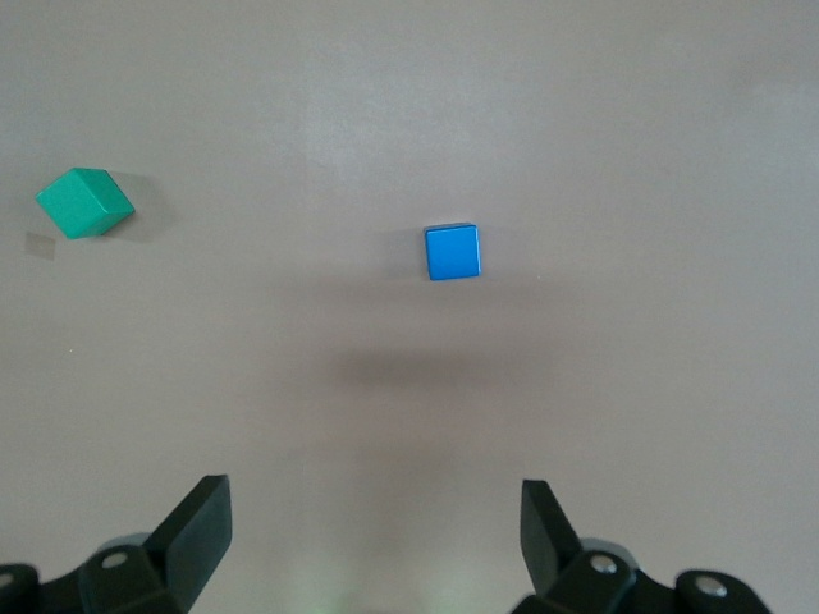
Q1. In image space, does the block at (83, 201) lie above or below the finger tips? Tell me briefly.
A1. In the image, the block at (83, 201) is above the finger tips.

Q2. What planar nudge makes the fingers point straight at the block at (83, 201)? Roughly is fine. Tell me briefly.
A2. Approximately 292 mm to the left and 125 mm up.

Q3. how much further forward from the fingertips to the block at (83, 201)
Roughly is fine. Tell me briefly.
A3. Roughly 311 mm.

